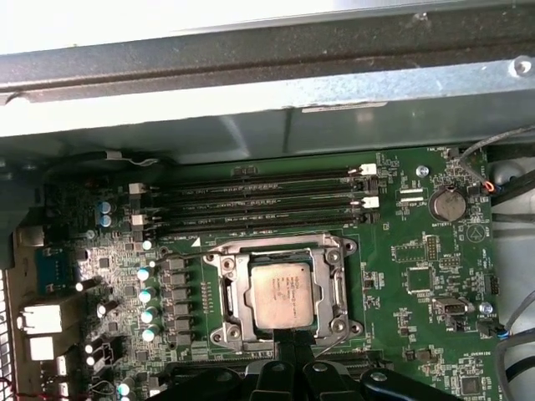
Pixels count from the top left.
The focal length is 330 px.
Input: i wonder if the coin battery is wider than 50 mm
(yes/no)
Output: No
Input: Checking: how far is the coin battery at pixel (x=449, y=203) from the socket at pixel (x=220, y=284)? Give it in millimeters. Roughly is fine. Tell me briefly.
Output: Approximately 159 mm.
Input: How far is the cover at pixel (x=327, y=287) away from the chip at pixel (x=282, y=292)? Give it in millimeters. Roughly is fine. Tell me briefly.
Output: Just about 29 mm.
